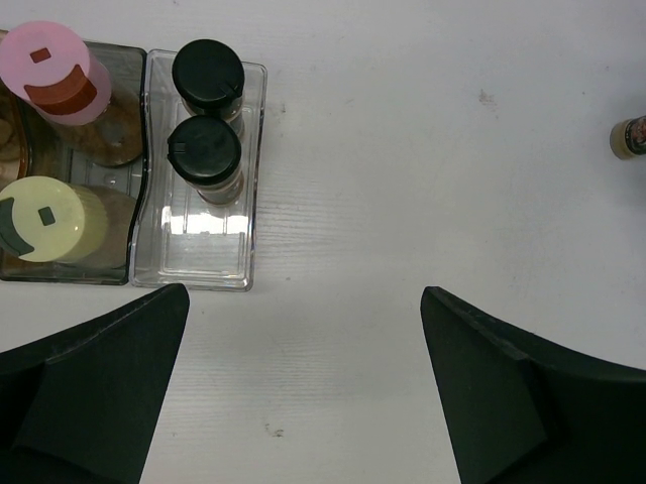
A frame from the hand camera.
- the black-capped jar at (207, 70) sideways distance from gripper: Left by 6 centimetres.
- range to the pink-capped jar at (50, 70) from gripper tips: 19 centimetres.
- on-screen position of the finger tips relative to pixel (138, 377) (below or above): Above.
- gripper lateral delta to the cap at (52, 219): Left by 14 centimetres.
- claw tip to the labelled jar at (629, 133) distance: 40 centimetres.
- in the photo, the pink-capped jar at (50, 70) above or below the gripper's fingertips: Above.
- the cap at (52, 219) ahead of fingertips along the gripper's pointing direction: 6 centimetres.
